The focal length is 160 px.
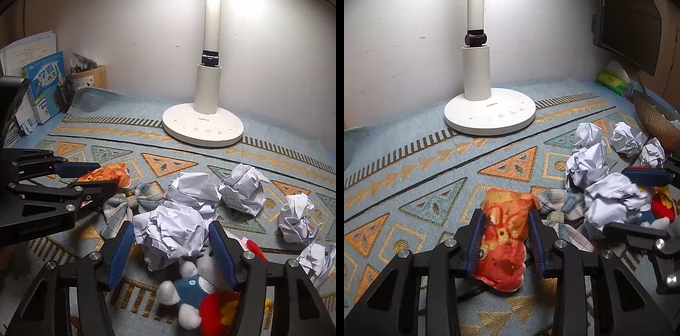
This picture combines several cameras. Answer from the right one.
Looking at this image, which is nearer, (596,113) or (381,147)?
(381,147)

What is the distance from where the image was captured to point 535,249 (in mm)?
84

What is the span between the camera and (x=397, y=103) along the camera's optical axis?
22.3cm

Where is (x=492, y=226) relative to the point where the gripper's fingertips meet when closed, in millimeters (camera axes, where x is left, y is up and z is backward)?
(8, -4, 19)

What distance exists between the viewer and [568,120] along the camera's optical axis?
0.854 ft

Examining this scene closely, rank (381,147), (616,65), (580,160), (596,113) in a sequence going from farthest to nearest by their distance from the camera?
(616,65)
(596,113)
(381,147)
(580,160)

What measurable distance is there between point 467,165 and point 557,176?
102mm

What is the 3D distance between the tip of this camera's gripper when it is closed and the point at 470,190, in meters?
0.046

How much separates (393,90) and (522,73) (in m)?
0.294

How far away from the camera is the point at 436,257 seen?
6.2cm

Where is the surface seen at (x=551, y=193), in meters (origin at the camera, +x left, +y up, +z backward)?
(-0.036, -0.023, -0.140)

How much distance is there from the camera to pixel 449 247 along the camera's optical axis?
7.1 cm

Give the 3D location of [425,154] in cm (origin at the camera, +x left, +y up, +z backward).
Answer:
(11.2, 1.9, -18.6)

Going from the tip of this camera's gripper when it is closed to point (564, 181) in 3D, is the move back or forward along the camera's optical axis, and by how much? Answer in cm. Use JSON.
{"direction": "forward", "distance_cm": 3.9}

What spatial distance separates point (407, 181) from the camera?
0.155 metres

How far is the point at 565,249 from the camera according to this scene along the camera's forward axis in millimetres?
70

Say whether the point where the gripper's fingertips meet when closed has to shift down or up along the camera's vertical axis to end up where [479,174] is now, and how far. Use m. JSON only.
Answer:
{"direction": "up", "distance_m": 0.031}

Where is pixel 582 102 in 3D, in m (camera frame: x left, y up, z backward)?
(-0.168, 0.155, -0.327)

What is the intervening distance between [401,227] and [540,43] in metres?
0.452

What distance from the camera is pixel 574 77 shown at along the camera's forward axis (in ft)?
1.454

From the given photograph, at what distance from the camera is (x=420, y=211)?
0.133m

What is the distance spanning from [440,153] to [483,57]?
0.539 feet

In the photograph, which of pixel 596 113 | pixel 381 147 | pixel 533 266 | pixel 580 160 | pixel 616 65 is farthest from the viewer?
pixel 616 65

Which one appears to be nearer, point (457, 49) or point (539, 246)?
point (539, 246)

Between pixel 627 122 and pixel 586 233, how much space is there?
31.8 cm

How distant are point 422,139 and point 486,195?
0.475 ft

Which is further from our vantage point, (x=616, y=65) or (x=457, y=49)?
(x=616, y=65)
